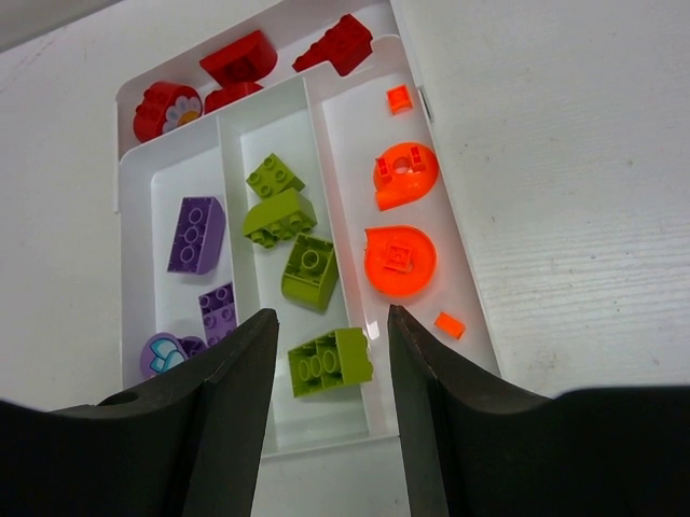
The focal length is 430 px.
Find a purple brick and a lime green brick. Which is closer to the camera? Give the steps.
Purple brick: at (199, 231), depth ~ 33.7 cm
Lime green brick: at (331, 361), depth ~ 25.5 cm
Comparison: 25.5 < 33.7
Closer to the camera: lime green brick
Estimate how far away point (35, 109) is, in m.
0.511
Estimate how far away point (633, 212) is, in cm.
25.3
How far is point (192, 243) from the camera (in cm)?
33.7
